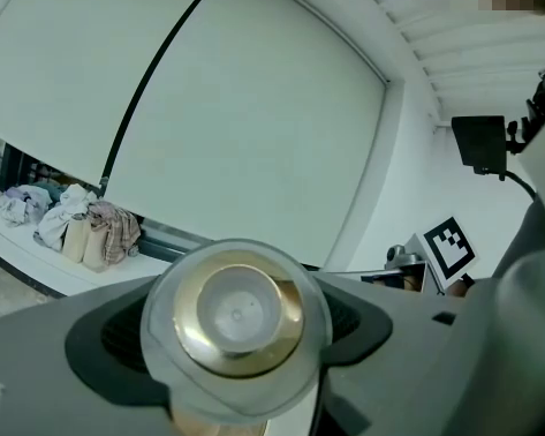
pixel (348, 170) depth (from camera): 1.4 meters
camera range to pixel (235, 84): 0.8 meters
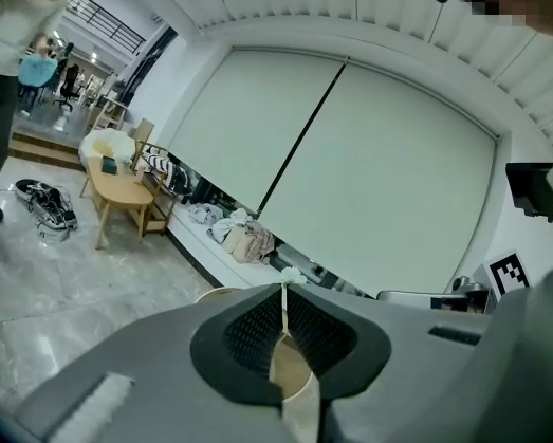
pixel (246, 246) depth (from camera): 1.2 meters
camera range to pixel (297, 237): 1.3 meters
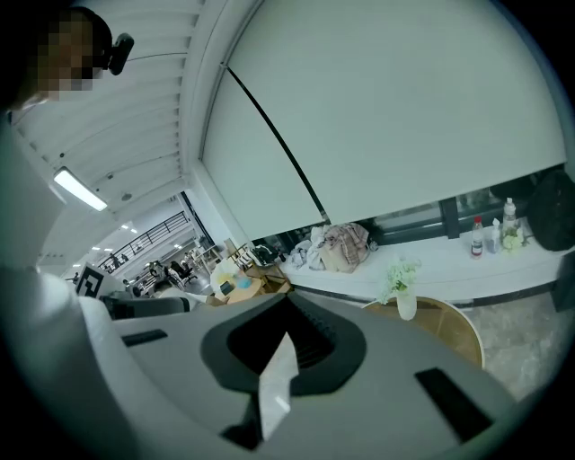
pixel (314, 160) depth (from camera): 0.9 meters
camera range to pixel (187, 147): 1.7 meters
